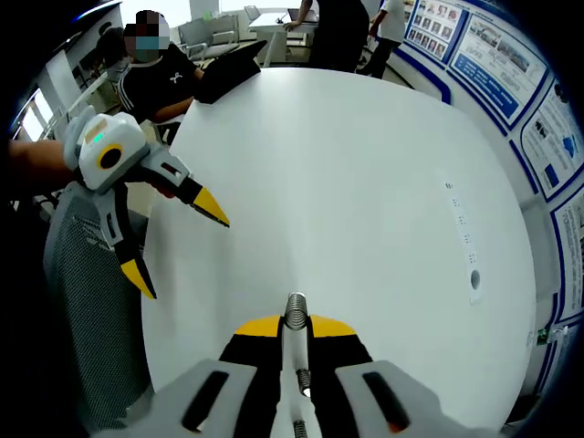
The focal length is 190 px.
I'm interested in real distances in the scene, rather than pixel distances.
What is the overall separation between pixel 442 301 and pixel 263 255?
0.30 metres

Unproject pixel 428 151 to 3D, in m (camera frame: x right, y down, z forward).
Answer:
(0.317, -0.177, 0.357)

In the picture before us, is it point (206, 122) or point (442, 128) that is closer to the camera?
point (206, 122)

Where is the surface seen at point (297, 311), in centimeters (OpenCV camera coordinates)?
(0.1, 5.9, 12.4)

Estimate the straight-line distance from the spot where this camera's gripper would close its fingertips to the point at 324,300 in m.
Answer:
0.11

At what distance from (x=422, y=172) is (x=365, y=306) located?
11.54 inches

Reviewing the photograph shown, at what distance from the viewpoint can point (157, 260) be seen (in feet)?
0.75

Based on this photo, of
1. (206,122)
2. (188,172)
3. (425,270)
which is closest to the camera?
(188,172)

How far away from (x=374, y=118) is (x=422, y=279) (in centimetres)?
36.4

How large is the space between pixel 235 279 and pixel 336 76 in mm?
616

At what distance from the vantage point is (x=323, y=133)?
339mm

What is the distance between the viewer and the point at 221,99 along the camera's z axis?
37.6 centimetres

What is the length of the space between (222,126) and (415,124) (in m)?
0.48

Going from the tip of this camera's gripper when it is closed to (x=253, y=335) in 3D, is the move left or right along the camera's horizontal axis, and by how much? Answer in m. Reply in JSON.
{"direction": "left", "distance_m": 0.023}

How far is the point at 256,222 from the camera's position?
26.3 cm

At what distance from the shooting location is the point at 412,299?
0.23m

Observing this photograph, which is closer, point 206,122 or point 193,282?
point 193,282

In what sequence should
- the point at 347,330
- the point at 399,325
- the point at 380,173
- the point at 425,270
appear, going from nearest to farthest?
the point at 347,330, the point at 399,325, the point at 425,270, the point at 380,173

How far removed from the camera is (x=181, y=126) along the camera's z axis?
33.5 centimetres

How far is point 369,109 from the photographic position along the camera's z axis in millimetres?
393

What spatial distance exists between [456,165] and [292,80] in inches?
19.68

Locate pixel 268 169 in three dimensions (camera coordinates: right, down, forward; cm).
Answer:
(-4.3, -9.1, 29.7)

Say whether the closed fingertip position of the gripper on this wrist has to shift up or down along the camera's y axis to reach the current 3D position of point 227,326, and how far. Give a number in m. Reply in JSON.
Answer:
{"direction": "down", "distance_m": 0.064}

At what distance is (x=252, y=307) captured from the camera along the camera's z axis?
220mm

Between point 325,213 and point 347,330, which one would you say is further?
point 325,213

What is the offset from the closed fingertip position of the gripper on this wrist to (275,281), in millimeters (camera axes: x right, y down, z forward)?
(-30, 8, 110)

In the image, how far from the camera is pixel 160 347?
18.3 cm
